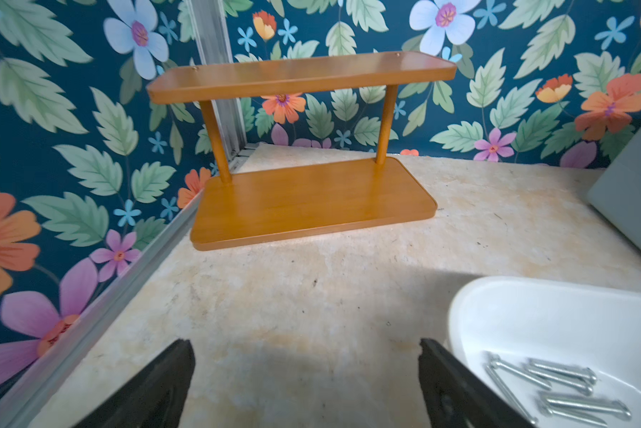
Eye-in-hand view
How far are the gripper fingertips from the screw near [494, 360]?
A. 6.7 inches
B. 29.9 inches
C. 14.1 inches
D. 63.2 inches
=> A
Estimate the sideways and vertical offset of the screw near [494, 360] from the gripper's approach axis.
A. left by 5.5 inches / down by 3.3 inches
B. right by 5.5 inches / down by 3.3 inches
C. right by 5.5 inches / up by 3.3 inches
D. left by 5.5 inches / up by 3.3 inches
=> B
